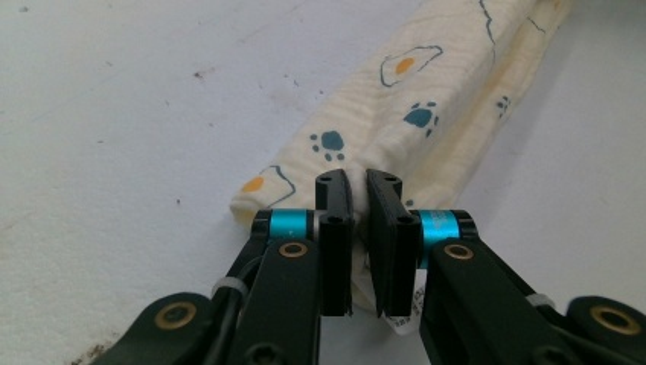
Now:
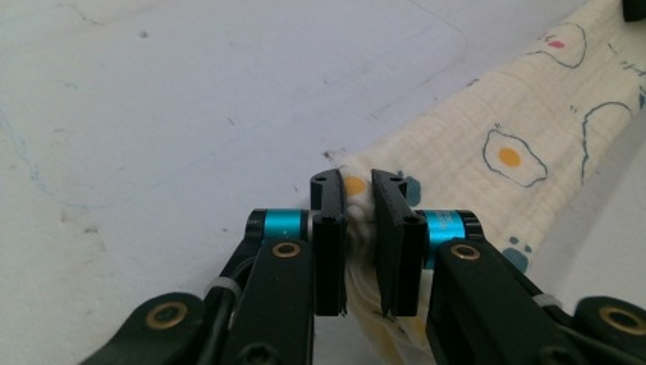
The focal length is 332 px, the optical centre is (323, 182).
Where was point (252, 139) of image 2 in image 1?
[128, 73]
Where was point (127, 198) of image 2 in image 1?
[8, 132]
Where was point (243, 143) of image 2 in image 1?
[120, 78]
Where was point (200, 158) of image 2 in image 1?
[79, 94]
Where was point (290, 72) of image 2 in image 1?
[166, 19]
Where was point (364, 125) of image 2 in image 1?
[234, 48]
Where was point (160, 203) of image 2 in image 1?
[41, 131]
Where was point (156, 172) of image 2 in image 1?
[37, 110]
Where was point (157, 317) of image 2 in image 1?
on the gripper
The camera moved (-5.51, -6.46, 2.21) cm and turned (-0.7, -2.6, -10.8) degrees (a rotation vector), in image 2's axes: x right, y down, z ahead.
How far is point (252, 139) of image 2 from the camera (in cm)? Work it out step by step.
Same point in image 1: (128, 73)
Lens distortion: small
Without the rotation = (128, 73) rotated by (0.7, 2.6, 10.8) degrees = (170, 39)
Shift in y = 39 - 139 = -100 px
Pixels from centre = 39 - 182 = -143 px
Depth = (focal length * move down - pixels from centre * move ahead) / shift = (332 * (-6.46) - (-143) * 2.21) / (-100) = (-2144.72 - (-316.03)) / (-100) = -1828.69 / (-100) = 18.3 cm
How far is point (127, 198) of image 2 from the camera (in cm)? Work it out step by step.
Same point in image 1: (8, 132)
Lens distortion: small
Without the rotation = (8, 132) rotated by (0.7, 2.6, 10.8) degrees = (49, 75)
Shift in y = 75 - 198 = -123 px
Pixels from centre = 75 - 182 = -107 px
Depth = (focal length * move down - pixels from centre * move ahead) / shift = (332 * (-6.46) - (-107) * 2.21) / (-123) = (-2144.72 - (-236.47)) / (-123) = -1908.25 / (-123) = 15.5 cm
